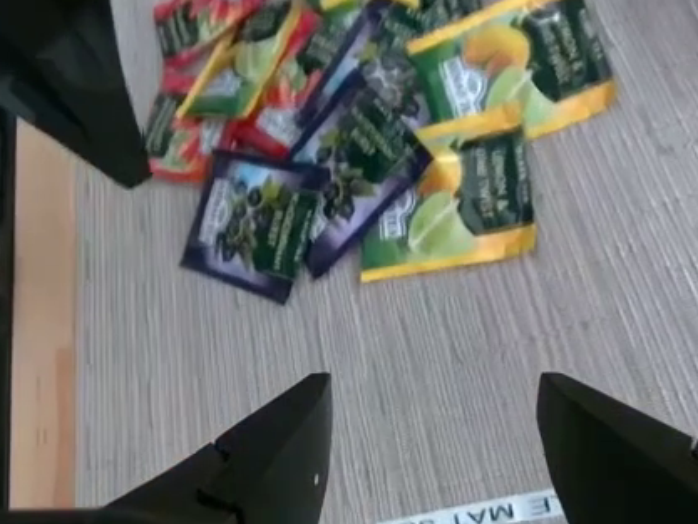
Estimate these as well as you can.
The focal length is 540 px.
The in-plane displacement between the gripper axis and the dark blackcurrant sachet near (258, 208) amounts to 7.5 cm left and 0.7 cm up.
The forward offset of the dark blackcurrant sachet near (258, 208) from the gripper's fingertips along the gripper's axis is 16.3 cm.
